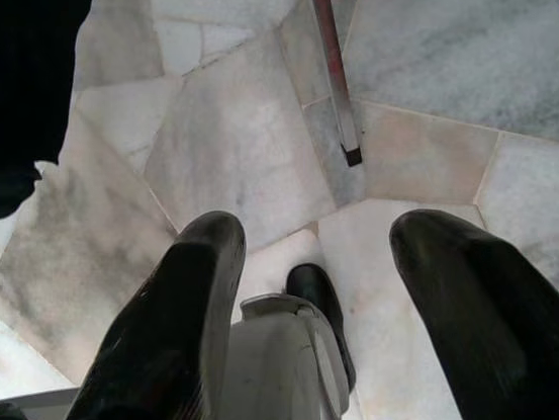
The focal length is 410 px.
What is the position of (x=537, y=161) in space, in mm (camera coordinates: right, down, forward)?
(373, -71, 599)

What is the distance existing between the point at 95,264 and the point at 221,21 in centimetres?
45.7

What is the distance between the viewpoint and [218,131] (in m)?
0.66

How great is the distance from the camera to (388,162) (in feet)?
2.04

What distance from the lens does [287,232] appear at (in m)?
0.64

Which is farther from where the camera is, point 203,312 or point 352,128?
point 352,128

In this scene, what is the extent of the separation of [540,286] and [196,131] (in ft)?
2.10

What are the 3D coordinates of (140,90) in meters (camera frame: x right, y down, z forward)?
(-0.237, -0.203, 0.677)

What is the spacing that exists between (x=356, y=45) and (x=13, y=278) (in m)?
0.70

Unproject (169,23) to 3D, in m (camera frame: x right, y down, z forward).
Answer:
(-0.187, -0.317, 0.674)

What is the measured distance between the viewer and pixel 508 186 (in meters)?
0.60

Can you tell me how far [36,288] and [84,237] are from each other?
0.408 feet

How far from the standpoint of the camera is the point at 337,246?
628mm

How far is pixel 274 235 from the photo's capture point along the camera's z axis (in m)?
0.64

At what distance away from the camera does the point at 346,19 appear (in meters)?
0.63

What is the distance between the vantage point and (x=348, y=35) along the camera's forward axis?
0.63 meters

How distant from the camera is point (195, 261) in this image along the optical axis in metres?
0.07

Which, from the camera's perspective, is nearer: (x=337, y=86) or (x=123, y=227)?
(x=337, y=86)

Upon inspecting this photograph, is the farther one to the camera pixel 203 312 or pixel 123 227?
pixel 123 227

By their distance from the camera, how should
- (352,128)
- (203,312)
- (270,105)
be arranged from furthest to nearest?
1. (270,105)
2. (352,128)
3. (203,312)

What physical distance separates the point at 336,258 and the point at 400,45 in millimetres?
342

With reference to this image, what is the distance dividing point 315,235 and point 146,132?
33.0 cm

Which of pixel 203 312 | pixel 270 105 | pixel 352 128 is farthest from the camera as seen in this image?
pixel 270 105
